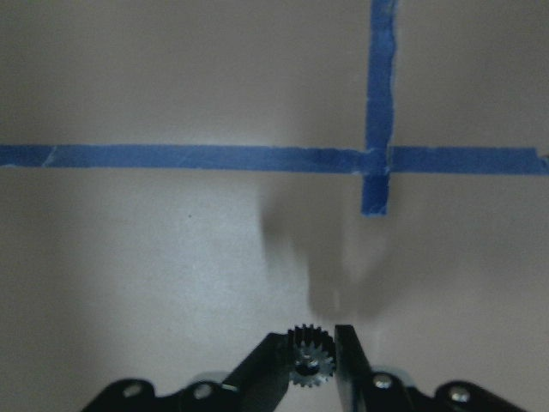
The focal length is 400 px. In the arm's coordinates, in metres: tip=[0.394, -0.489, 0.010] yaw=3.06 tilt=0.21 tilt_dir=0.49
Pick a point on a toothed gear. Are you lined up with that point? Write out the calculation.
Toothed gear: at (311, 343)
Going straight down, the gripper lands at: (310, 326)
Error right in the image ≈ 0.004 m
Error up in the image ≈ 0.012 m (measured parallel to the ground, though from here the point appears below the landing spot)
Image right, in the arm's axes = (cos(yaw), sin(yaw)) = (cos(3.06), sin(3.06)) = (-0.997, 0.082)
Image up, in the arm's axes = (-sin(yaw), cos(yaw)) = (-0.082, -0.997)
Move = error right * image right + error up * image up = 0.004 * (-0.997, 0.082) + 0.012 * (-0.082, -0.997) = (-0.005, -0.012) m
Target = tip + move = (0.394, -0.489) + (-0.005, -0.012) = (0.389, -0.501) m
Length of the move = sqrt((-0.005)^2 + (-0.012)^2) = 0.013 m
Lined up (within 0.02 m)? 0.013 < 0.02, so yes
